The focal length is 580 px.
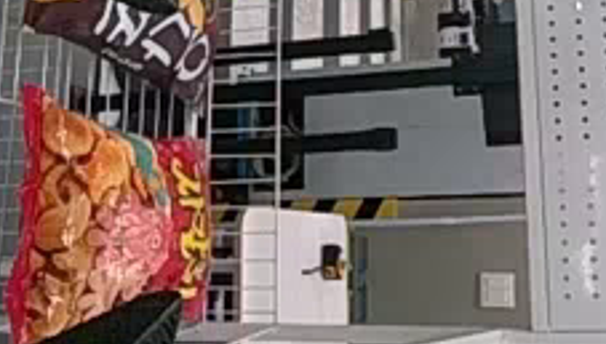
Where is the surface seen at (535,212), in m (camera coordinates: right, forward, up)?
(0.212, 0.504, -0.037)

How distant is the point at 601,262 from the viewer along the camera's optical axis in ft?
1.569

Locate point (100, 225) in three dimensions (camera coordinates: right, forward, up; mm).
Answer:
(-132, 417, -35)

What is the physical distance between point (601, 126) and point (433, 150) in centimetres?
171.5

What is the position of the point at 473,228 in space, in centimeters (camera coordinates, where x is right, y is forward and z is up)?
(64.0, 210.7, -21.1)

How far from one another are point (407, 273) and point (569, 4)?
1.764 meters

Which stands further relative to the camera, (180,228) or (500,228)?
(500,228)

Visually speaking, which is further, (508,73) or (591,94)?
(508,73)

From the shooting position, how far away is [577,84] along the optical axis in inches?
19.77

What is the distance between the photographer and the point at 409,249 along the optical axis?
2191 mm

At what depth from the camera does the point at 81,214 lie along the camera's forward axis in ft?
1.348

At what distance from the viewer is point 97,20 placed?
1.448 ft

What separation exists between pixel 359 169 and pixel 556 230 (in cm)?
180.2

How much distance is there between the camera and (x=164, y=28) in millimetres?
489

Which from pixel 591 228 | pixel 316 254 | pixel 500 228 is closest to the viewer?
pixel 591 228

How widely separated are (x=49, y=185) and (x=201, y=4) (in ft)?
0.718

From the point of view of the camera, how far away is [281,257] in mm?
1174

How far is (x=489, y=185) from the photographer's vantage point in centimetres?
210.5

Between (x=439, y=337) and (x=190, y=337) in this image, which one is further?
(x=190, y=337)

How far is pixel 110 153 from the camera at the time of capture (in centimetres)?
44.1

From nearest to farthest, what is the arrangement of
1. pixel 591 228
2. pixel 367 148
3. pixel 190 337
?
pixel 591 228, pixel 190 337, pixel 367 148

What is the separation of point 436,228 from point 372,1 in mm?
3665

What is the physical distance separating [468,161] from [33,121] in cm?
190.2
